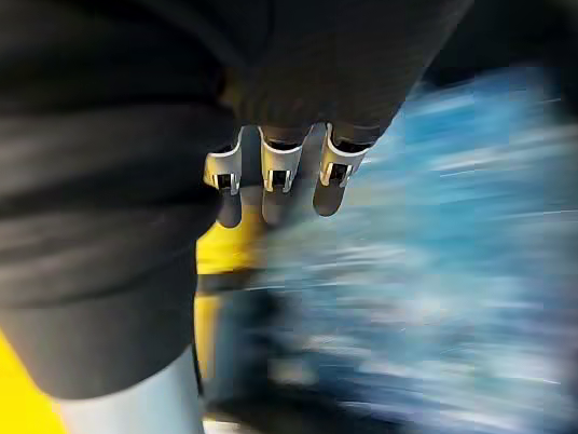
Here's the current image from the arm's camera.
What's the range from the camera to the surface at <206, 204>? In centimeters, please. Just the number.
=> 6.1
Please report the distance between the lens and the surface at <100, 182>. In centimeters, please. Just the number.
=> 4.5
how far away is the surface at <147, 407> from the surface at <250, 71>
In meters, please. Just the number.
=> 0.067
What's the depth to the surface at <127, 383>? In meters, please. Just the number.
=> 0.056
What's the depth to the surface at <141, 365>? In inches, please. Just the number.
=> 2.2
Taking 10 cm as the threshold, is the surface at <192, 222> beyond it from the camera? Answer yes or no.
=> No.
